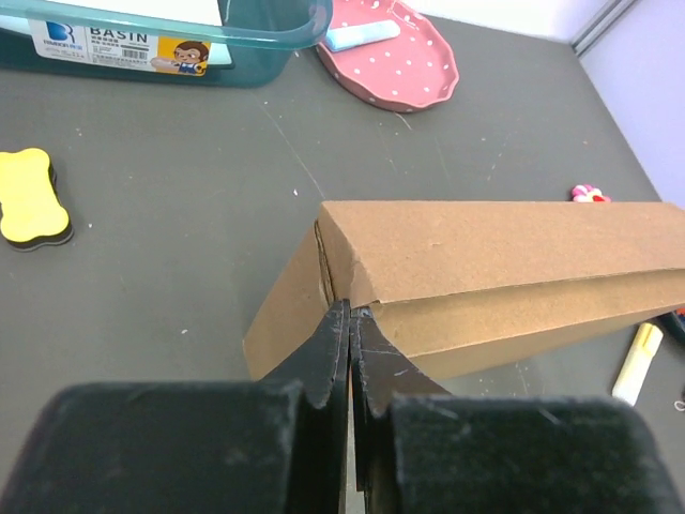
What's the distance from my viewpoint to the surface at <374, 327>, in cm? 11.8 centimeters.
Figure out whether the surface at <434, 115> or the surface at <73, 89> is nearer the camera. The surface at <73, 89>.
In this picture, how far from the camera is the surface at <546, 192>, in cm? 53.4 centimeters.
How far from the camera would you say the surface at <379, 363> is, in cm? 9.0 centimeters.
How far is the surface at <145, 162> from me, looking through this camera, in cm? 34.5 centimeters.
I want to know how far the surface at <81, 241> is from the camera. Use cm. 30.1 centimeters.
